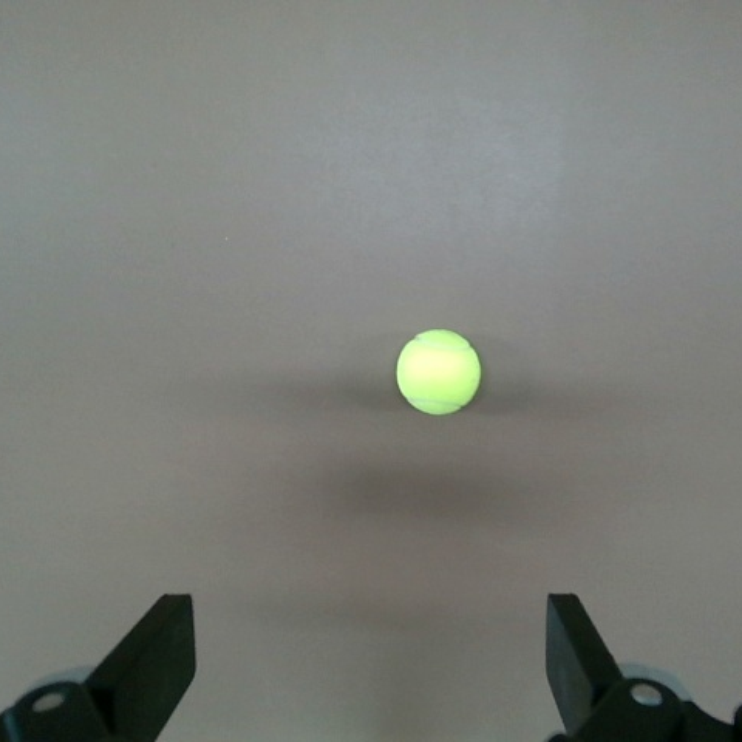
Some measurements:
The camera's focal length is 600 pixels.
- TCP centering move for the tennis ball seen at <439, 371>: Right 1.3 inches / up 1.6 inches.
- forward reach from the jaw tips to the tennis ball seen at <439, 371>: 11.6 inches.
